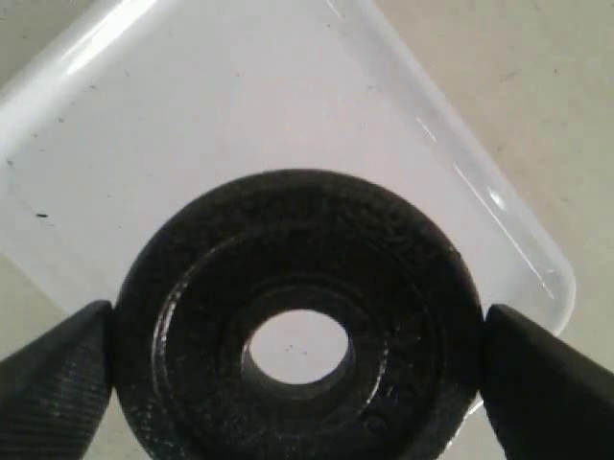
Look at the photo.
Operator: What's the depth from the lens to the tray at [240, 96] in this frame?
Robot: 0.220 m
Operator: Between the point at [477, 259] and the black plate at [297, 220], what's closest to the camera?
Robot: the black plate at [297, 220]
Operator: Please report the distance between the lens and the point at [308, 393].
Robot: 0.100 m
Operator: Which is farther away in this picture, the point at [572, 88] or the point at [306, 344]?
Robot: the point at [572, 88]
